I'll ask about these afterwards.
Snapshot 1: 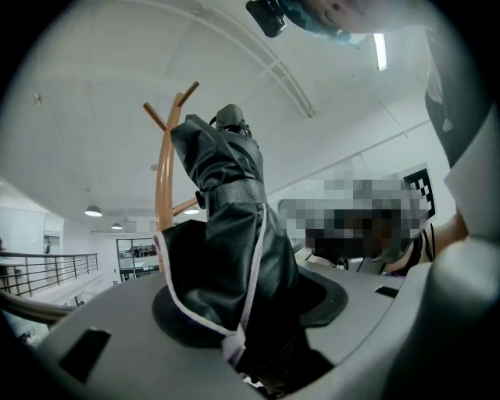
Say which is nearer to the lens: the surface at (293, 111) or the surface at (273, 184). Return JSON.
{"estimate": "surface at (293, 111)"}
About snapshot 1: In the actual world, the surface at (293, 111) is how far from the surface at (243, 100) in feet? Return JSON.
{"estimate_ft": 4.0}
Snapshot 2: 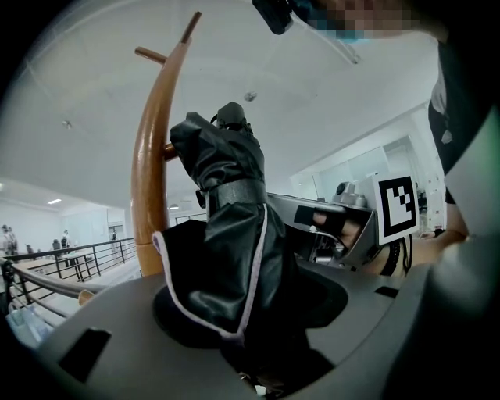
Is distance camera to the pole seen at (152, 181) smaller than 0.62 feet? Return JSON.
{"estimate": true}
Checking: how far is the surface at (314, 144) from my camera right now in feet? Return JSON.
{"estimate_ft": 8.4}
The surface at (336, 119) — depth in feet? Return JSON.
{"estimate_ft": 6.0}
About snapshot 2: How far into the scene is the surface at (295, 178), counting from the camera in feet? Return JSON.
{"estimate_ft": 13.7}
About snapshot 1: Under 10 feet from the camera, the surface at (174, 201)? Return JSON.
{"estimate": false}
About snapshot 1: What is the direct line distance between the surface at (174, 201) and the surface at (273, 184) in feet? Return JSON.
{"estimate_ft": 14.6}
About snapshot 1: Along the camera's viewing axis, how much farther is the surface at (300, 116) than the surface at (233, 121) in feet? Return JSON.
{"estimate_ft": 7.5}
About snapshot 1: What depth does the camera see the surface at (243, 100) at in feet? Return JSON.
{"estimate_ft": 6.3}
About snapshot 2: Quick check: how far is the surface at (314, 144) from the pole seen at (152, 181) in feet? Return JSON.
{"estimate_ft": 11.0}
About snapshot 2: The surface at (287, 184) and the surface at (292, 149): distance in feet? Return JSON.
{"estimate_ft": 4.6}
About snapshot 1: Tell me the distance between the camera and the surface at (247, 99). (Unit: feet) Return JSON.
{"estimate_ft": 6.3}
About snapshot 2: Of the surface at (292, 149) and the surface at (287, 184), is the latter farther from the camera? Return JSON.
{"estimate": true}
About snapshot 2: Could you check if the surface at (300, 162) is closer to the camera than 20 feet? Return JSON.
{"estimate": true}
